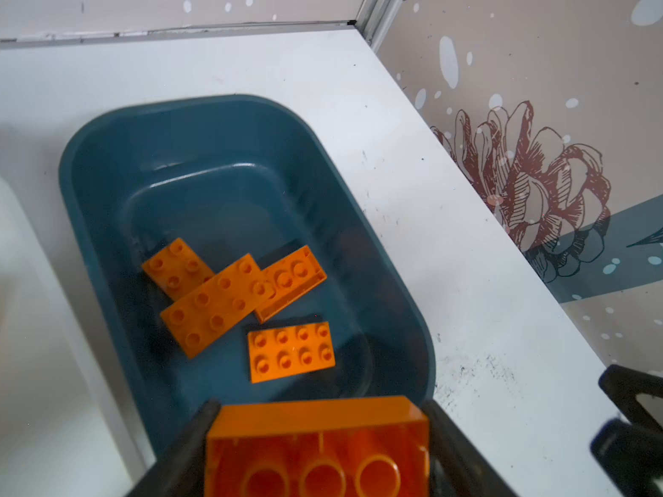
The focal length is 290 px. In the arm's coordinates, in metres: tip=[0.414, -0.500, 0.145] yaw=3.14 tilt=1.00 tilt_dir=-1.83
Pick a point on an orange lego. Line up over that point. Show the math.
Orange lego: at (316, 440)
Where the gripper would land: (318, 410)
Gap right in the image ~ -0.007 m
Gap up in the image ~ -0.006 m
Image right, in the arm's axes = (cos(yaw), sin(yaw)) = (cos(3.14), sin(3.14)) = (-1.000, 0.002)
Image up, in the arm's axes = (-sin(yaw), cos(yaw)) = (-0.002, -1.000)
Move = gap right * image right + gap up * image up = -0.007 * (-1.000, 0.002) + (-0.006) * (-0.002, -1.000) = (0.007, 0.006) m
Target = tip + move = (0.414, -0.500) + (0.007, 0.006) = (0.421, -0.494) m
Length of the move = sqrt(0.007**2 + 0.006**2) = 0.009 m
Lined up already (within 0.02 m)? 0.009 < 0.02, so yes
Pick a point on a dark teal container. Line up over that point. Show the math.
Dark teal container: at (110, 145)
Where the gripper would land: (318, 410)
Gap right in the image ~ -0.112 m
Gap up in the image ~ 0.137 m
Image right, in the arm's axes = (cos(yaw), sin(yaw)) = (cos(3.14), sin(3.14)) = (-1.000, 0.002)
Image up, in the arm's axes = (-sin(yaw), cos(yaw)) = (-0.002, -1.000)
Move = gap right * image right + gap up * image up = -0.112 * (-1.000, 0.002) + 0.137 * (-0.002, -1.000) = (0.112, -0.137) m
Target = tip + move = (0.414, -0.500) + (0.112, -0.137) = (0.526, -0.637) m
Length of the move = sqrt(0.112**2 + (-0.137)**2) = 0.177 m
Lined up already (within 0.02 m)? 0.177 >= 0.02, so no
